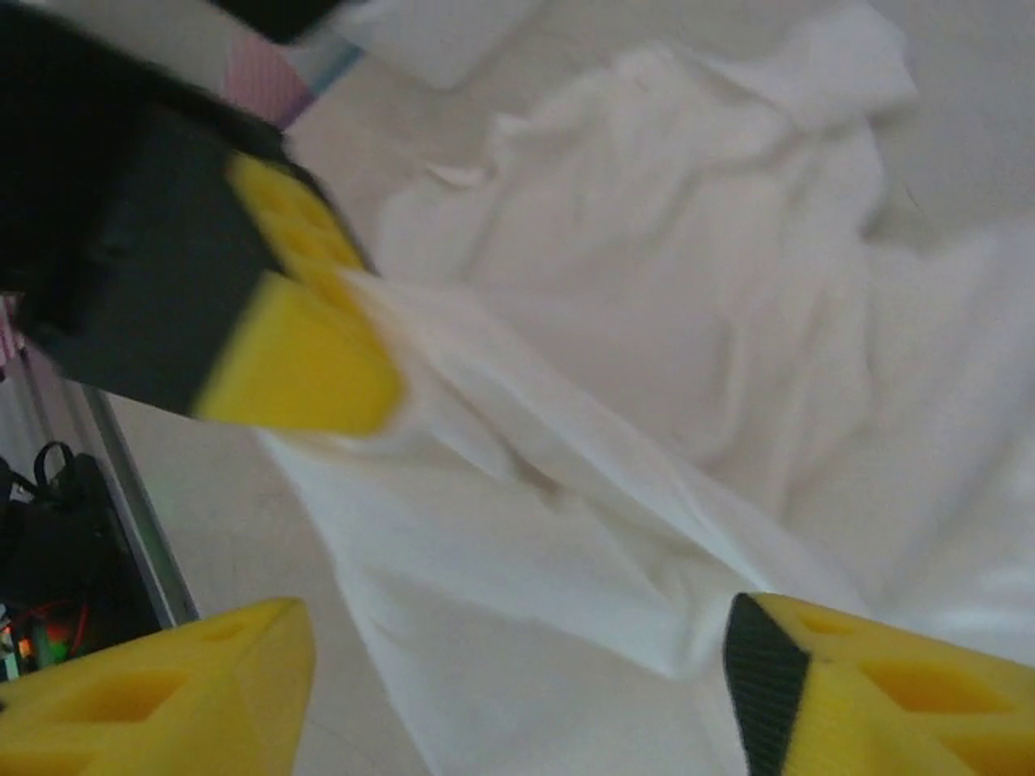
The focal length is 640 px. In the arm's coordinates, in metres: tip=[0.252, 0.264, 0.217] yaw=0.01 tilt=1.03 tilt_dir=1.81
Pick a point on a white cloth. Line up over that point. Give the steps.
White cloth: at (691, 395)
Going straight down, the gripper lands at: (700, 709)
Offset right in the image ~ 0.016 m
Offset up in the image ~ 0.143 m
Image right, in the arm's axes = (cos(yaw), sin(yaw)) = (cos(0.01), sin(0.01)) = (1.000, 0.010)
Image up, in the arm's axes = (-sin(yaw), cos(yaw)) = (-0.010, 1.000)
Move = offset right * image right + offset up * image up = 0.016 * (1.000, 0.010) + 0.143 * (-0.010, 1.000) = (0.015, 0.143) m
New position = tip + move = (0.252, 0.264) + (0.015, 0.143) = (0.267, 0.407) m
Distance to move = sqrt(0.015**2 + 0.143**2) = 0.144 m
Lined up before the move (within 0.02 m)? 0.144 >= 0.02, so no
